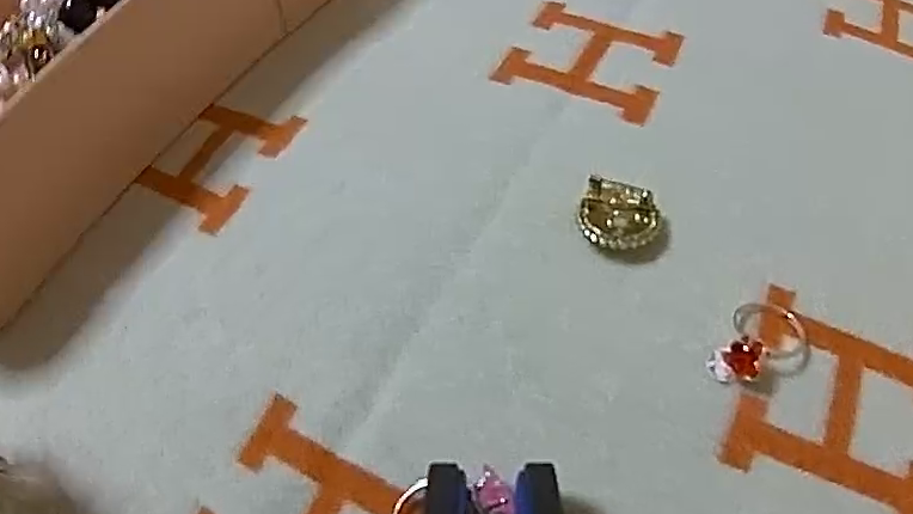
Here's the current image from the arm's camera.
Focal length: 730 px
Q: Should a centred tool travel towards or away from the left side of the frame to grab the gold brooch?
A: Away from.
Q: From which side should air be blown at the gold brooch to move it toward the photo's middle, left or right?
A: Right.
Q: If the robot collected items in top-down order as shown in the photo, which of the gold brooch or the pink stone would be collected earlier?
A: The gold brooch.
